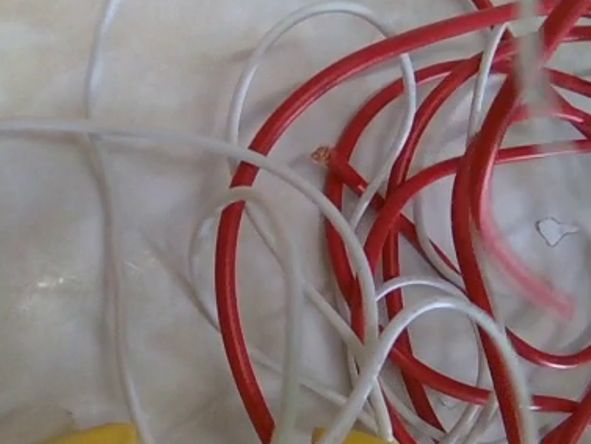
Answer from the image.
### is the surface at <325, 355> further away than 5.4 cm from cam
Yes

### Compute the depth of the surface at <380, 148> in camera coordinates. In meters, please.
The depth is 0.132 m.

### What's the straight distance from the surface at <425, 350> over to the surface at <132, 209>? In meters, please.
I'd say 0.069 m.

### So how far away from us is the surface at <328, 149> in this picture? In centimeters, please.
12.3 cm or so.

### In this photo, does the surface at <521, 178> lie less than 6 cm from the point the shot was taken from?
No

